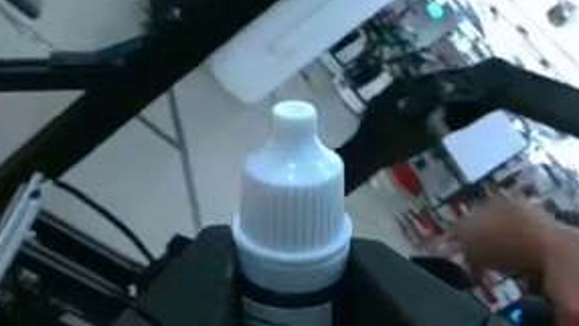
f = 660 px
Input: Pixel (x=162, y=63): more than 0.7 metres from the lens or not?
Output: No
Input: how far between pixel (x=389, y=31) and pixel (x=171, y=156)
I need it in metres.
Output: ~2.61 metres
Input: What's the depth to pixel (x=280, y=171)? I need it in metres.
Output: ~0.09 metres
